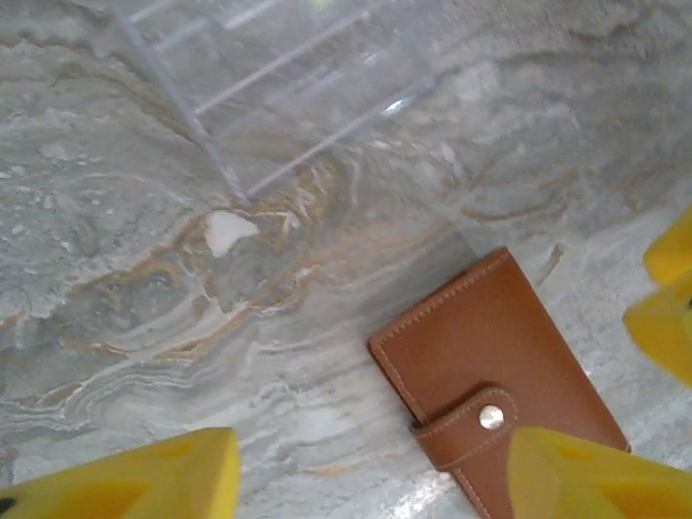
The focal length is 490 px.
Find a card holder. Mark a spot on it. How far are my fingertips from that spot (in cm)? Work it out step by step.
Where the fingertips would meet: pixel (373, 455), depth ≈ 9.3 cm
Card holder: pixel (477, 361), depth ≈ 19.9 cm
Ahead = object depth - fingertip depth = 19.9 - 9.3 = 10.6 cm
Right of the fingertips ≈ 4.4 cm
Down from the fingertips ≈ 0.1 cm
Total distance = sqrt(ahead^2 + right^2 + down^2) = sqrt(10.6^2 + 4.4^2 + 0.1^2) = 11.5 cm
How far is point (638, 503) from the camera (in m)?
0.070
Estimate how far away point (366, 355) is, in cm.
21.5
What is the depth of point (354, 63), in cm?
21.7
